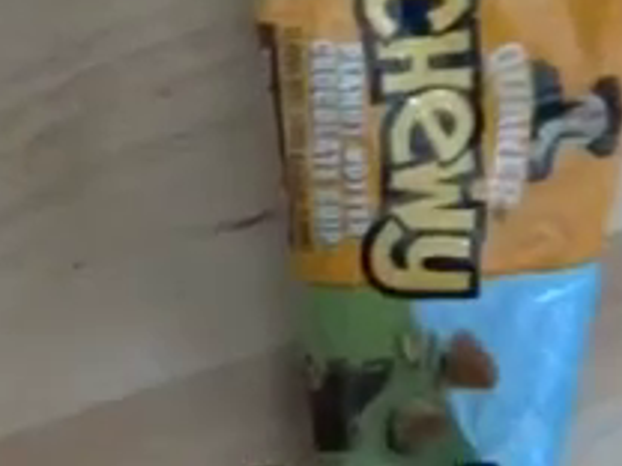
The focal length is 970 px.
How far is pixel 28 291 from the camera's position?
113 millimetres

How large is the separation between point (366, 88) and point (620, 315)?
55 mm

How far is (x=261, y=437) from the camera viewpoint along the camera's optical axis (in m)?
0.13

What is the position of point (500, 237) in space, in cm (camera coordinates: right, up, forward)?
(2.1, -0.1, 11.0)

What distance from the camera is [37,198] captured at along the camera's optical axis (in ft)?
0.36

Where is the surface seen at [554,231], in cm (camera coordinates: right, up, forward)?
(2.7, 0.0, 11.1)

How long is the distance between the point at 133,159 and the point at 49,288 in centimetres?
1.9

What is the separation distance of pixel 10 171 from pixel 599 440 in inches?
3.66

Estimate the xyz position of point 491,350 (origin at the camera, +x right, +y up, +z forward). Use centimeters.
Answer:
(2.1, -1.4, 11.4)

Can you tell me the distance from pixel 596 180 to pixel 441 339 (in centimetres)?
2.5

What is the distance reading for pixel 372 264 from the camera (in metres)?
0.11

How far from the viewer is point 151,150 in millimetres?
109

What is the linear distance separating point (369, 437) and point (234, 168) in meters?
0.04

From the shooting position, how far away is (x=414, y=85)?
0.11m

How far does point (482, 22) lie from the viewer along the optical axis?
0.345 feet

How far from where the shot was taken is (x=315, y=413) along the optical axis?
0.12m

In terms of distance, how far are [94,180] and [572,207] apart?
0.177ft

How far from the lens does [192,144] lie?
0.11 metres
